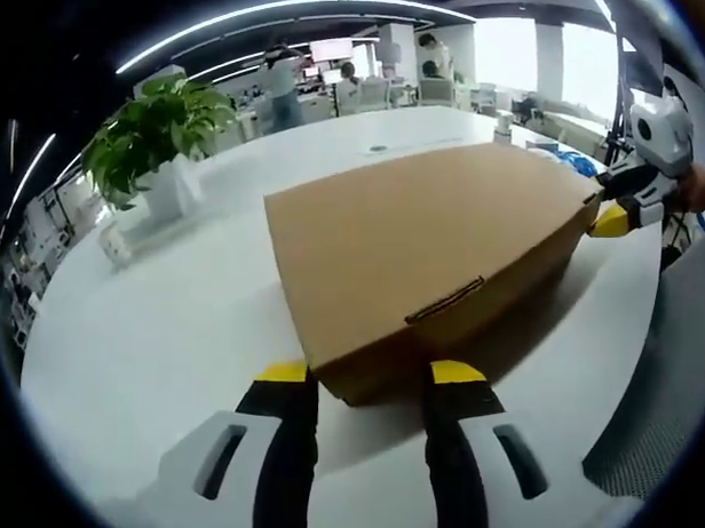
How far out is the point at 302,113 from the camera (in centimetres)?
253.4

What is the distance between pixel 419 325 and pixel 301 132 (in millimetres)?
904

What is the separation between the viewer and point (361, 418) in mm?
140

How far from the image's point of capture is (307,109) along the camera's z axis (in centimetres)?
252.1

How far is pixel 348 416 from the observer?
14.2 centimetres

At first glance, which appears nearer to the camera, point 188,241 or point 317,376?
point 317,376

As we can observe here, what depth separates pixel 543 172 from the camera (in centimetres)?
17.2

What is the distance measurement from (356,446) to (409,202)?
0.16 metres

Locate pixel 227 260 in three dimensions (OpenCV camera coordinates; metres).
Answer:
(-0.163, -0.004, 0.286)

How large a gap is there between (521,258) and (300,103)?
3140 mm

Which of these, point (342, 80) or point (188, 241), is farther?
point (342, 80)

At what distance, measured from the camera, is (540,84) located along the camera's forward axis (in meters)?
2.54

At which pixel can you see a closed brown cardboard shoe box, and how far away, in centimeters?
[419,247], 11.9 centimeters

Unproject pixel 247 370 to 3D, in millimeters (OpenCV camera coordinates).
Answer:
(-87, 88, 174)

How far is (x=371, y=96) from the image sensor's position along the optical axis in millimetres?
2306

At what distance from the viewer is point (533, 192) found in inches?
5.73

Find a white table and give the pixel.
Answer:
(161,335)

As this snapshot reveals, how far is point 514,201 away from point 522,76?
5.50 metres

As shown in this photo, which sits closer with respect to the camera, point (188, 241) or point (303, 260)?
point (303, 260)

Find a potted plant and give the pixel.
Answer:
(156, 145)
